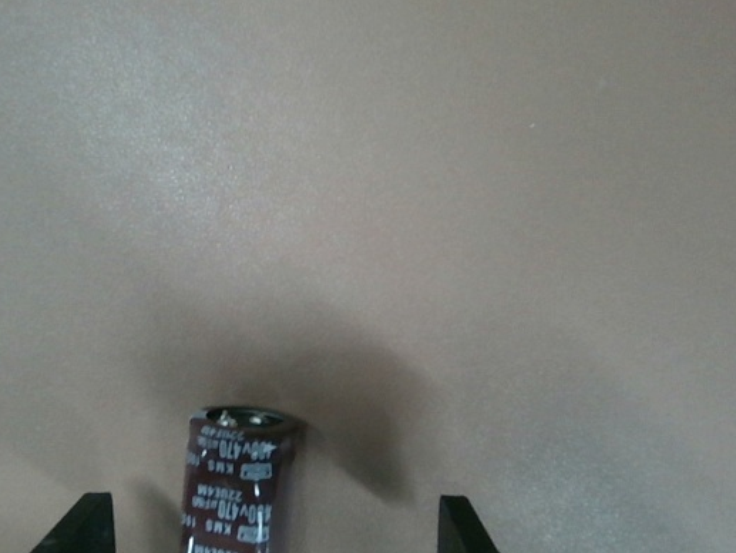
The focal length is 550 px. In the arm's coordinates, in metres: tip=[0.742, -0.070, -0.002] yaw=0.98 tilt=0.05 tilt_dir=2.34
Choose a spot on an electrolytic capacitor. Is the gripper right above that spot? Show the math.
Electrolytic capacitor: at (232, 525)
Where the gripper would land: (276, 525)
Error right in the image ≈ -0.009 m
Error up in the image ≈ 0.010 m
Image right, in the arm's axes = (cos(yaw), sin(yaw)) = (cos(0.98), sin(0.98)) = (0.557, 0.830)
Image up, in the arm's axes = (-sin(yaw), cos(yaw)) = (-0.830, 0.557)
Move = error right * image right + error up * image up = -0.009 * (0.557, 0.830) + 0.010 * (-0.830, 0.557) = (-0.013, -0.002) m
Target = tip + move = (0.742, -0.070) + (-0.013, -0.002) = (0.729, -0.072) m
Distance to move = sqrt((-0.013)^2 + (-0.002)^2) = 0.013 m
Lined up (within 0.02 m)? 0.013 < 0.02, so yes
